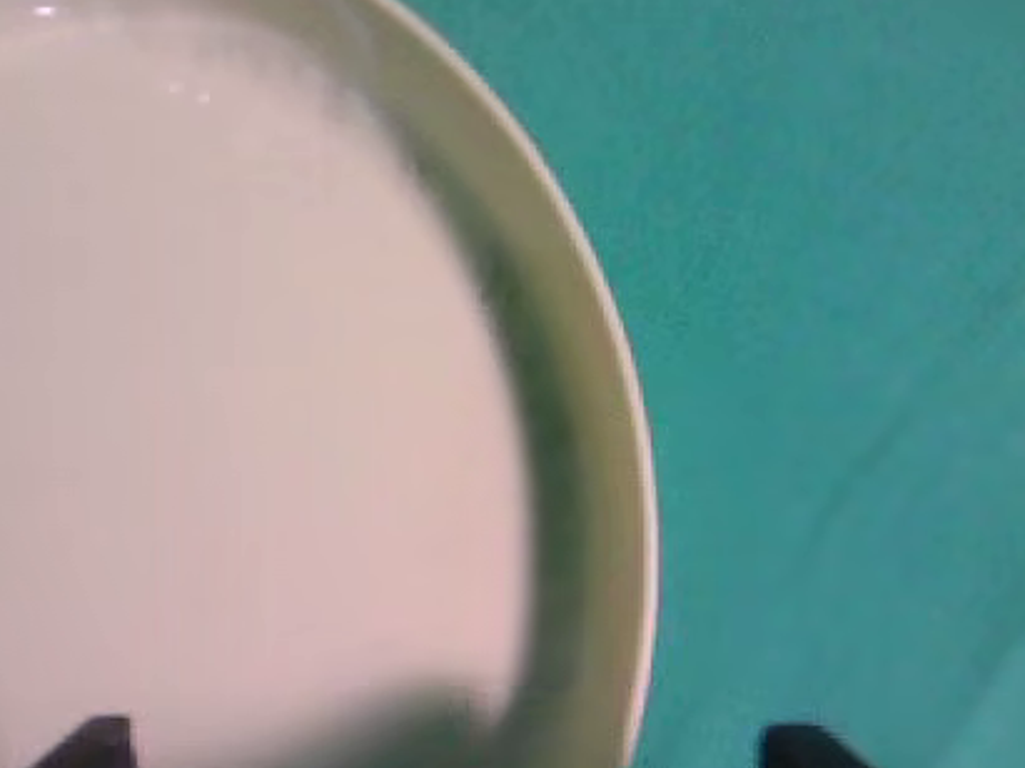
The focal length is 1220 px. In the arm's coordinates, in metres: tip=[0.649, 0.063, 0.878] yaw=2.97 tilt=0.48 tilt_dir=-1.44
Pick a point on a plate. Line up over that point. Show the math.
Plate: pixel (140, 347)
Where the gripper would land: (493, 630)
Gap right in the image ≈ -0.053 m
Gap up in the image ≈ 0.042 m
Image right, in the arm's axes = (cos(yaw), sin(yaw)) = (cos(2.97), sin(2.97)) = (-0.985, 0.171)
Image up, in the arm's axes = (-sin(yaw), cos(yaw)) = (-0.171, -0.985)
Move = gap right × image right + gap up × image up = -0.053 × (-0.985, 0.171) + 0.042 × (-0.171, -0.985) = (0.045, -0.050) m
Target = tip + move = (0.649, 0.063) + (0.045, -0.050) = (0.694, 0.013) m
Distance to move = √(0.045² + (-0.050)²) = 0.067 m
Lined up before moving (within 0.02 m)? 0.067 ≥ 0.02, so no
